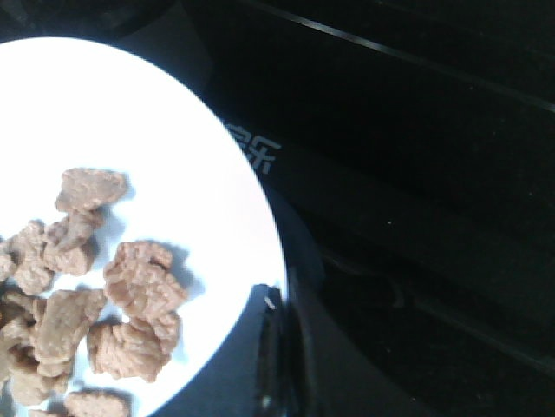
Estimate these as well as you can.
What's the biggest dimension of the meat seen at column 88, row 188, in inches? Answer: My estimate is 0.9 inches.
Across, is the meat seen at column 88, row 188 bigger than 1 inch? Yes or no? Answer: No
What is the depth value of the meat seen at column 88, row 188, in inches? Answer: Its depth is about 5.6 inches.
